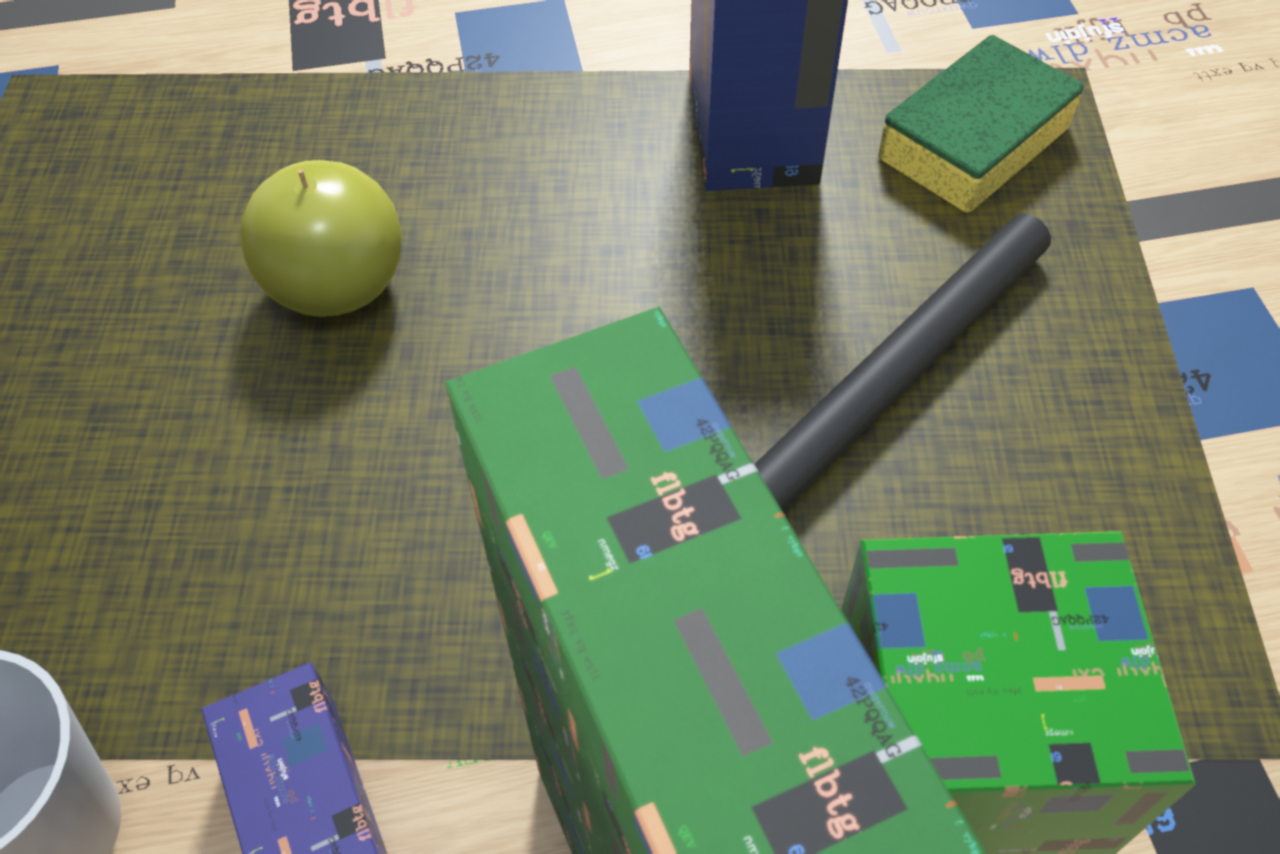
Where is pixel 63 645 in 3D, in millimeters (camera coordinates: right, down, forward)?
(-251, 95, 529)

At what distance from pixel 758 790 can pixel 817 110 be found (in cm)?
48.2

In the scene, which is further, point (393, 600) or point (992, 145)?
point (992, 145)

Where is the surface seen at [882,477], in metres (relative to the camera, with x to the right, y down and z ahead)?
(0.115, 0.024, 0.573)

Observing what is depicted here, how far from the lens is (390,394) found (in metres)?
0.604

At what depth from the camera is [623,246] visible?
65.8 centimetres

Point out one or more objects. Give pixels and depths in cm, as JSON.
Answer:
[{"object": "sponge", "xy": [979, 122], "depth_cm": 66.4}]

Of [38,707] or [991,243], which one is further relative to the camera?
[991,243]

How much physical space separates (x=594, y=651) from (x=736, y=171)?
0.475m

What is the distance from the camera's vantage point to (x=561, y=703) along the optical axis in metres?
0.282

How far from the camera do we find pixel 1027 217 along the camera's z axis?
63.2 cm

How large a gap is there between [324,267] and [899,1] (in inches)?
16.52

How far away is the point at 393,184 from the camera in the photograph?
0.687m

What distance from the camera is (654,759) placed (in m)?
0.224

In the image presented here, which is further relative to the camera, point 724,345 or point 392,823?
point 724,345

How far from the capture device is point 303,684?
47.3 cm

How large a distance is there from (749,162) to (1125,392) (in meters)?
0.230

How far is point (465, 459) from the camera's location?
294mm
